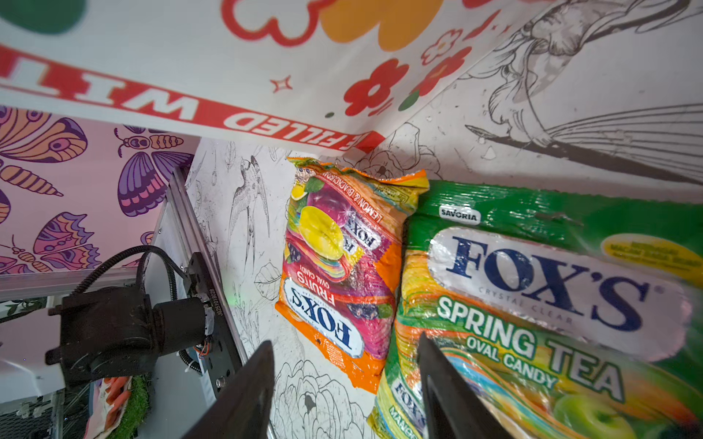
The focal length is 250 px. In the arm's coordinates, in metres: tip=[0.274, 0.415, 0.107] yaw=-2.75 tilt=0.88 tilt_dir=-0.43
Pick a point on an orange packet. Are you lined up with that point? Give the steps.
Orange packet: at (342, 266)
Spot straight below the gripper: (416, 316)
Error right in the picture ≈ -0.046 m
Error up in the picture ≈ 0.027 m
Picture right, in the arm's axes = (cos(yaw), sin(yaw)) = (cos(-2.75), sin(-2.75)) = (-0.924, -0.382)
Picture up, in the arm's axes = (-sin(yaw), cos(yaw)) = (0.382, -0.924)
Move = error right × picture right + error up × picture up = -0.046 × (-0.924, -0.382) + 0.027 × (0.382, -0.924) = (0.053, -0.007) m
Target = tip + move = (0.274, 0.415) + (0.053, -0.007) = (0.327, 0.408) m
Length of the move = √(0.053² + (-0.007)²) = 0.053 m
Lined up (within 0.02 m)? 0.053 ≥ 0.02, so no
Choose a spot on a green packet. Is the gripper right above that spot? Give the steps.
Green packet: at (533, 304)
Spot straight below the gripper: (416, 316)
Error right in the picture ≈ 0.056 m
Error up in the picture ≈ 0.013 m
Picture right, in the arm's axes = (cos(yaw), sin(yaw)) = (cos(-2.75), sin(-2.75)) = (-0.924, -0.382)
Picture up, in the arm's axes = (-sin(yaw), cos(yaw)) = (0.382, -0.924)
Move = error right × picture right + error up × picture up = 0.056 × (-0.924, -0.382) + 0.013 × (0.382, -0.924) = (-0.047, -0.033) m
Target = tip + move = (0.274, 0.415) + (-0.047, -0.033) = (0.227, 0.382) m
Length of the move = √((-0.047)² + (-0.033)²) = 0.057 m
Lined up (within 0.02 m)? 0.057 ≥ 0.02, so no
